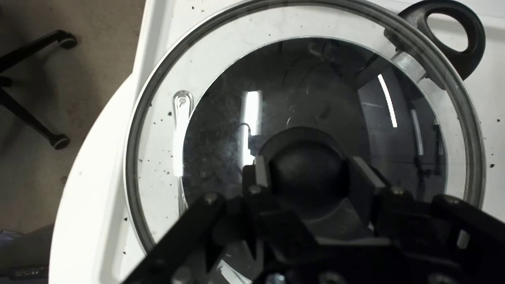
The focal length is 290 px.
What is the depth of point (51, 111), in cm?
129.0
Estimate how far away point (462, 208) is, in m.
0.114
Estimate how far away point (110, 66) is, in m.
1.244
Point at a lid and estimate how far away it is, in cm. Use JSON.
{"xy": [285, 64], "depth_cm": 21.0}
